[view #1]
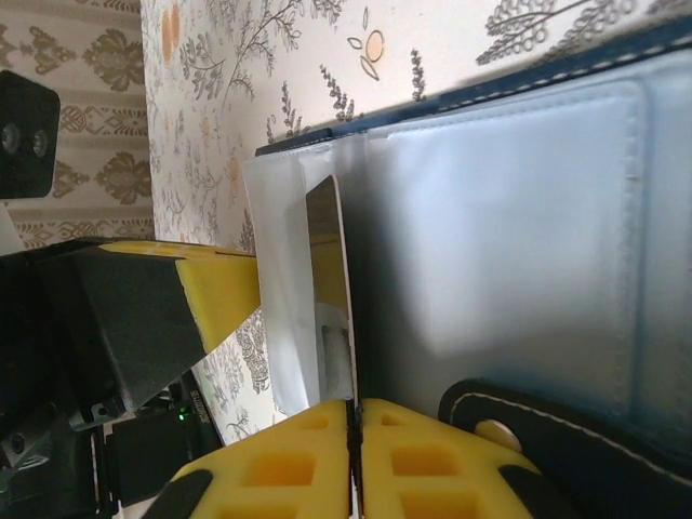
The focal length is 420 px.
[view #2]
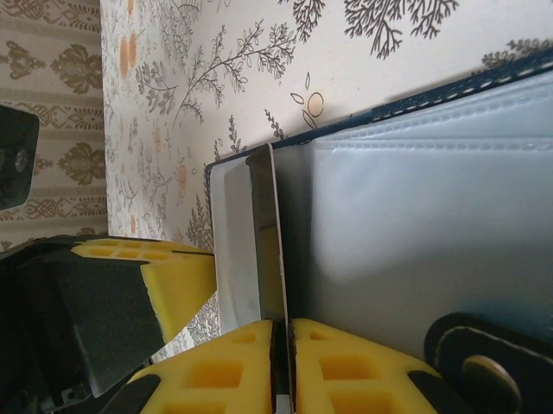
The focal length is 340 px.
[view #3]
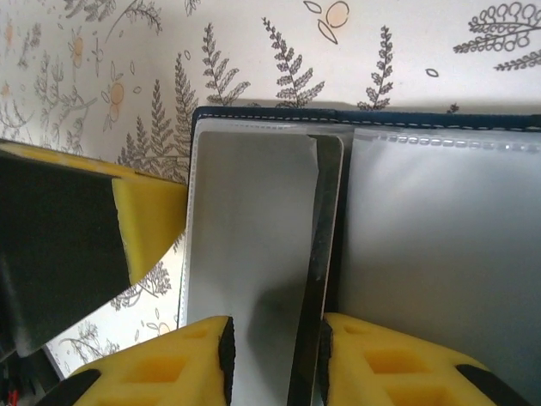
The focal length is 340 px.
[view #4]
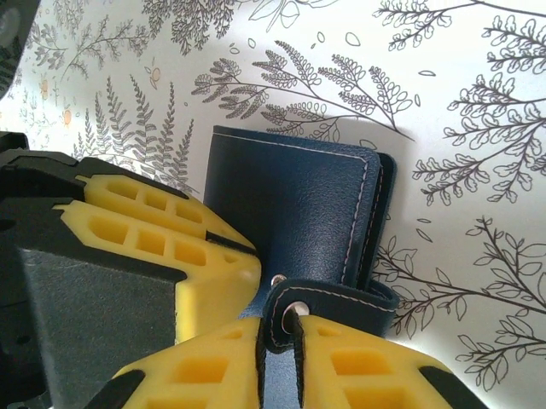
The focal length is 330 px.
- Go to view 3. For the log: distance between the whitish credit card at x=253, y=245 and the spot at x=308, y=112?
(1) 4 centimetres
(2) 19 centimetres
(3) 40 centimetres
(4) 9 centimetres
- (1)
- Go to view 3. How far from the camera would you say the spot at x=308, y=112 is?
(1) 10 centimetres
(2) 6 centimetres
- (1)
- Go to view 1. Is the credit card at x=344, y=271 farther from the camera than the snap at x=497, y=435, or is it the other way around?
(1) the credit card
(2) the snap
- (1)
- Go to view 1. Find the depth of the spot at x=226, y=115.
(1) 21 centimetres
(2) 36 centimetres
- (1)
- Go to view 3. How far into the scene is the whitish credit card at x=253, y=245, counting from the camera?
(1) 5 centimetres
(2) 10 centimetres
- (2)
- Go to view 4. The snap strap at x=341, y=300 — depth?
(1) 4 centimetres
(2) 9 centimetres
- (2)
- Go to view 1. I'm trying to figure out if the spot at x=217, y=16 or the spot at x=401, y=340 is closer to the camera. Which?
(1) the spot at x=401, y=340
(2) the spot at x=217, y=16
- (1)
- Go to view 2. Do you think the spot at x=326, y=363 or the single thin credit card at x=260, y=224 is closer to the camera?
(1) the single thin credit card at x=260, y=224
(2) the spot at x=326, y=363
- (2)
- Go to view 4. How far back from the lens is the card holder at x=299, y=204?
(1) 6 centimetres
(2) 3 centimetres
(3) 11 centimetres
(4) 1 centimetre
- (3)
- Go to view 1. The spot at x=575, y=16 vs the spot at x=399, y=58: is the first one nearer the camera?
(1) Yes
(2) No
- (1)
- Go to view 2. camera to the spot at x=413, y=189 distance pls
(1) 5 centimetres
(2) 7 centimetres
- (2)
